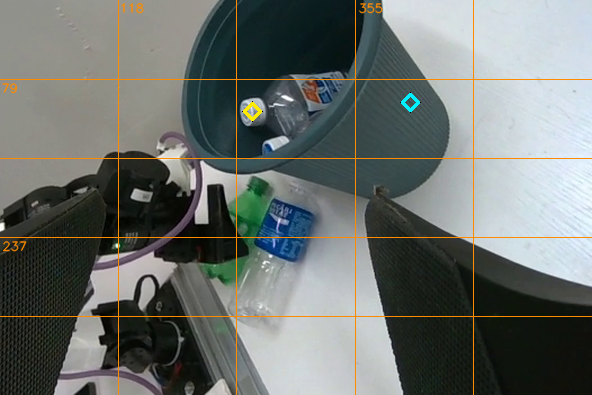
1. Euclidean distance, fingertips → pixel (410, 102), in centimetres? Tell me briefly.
From the end effector fingertips to pixel (410, 102) it is 31.8 centimetres.
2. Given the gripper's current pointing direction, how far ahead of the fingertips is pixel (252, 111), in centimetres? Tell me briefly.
Along the gripper's pointing direction, pixel (252, 111) lies ahead of the fingertips by 25.3 centimetres.
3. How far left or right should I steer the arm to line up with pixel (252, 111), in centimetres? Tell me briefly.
The sideways correction needed to align the end effector with pixel (252, 111) is 0.5 centimetres right.
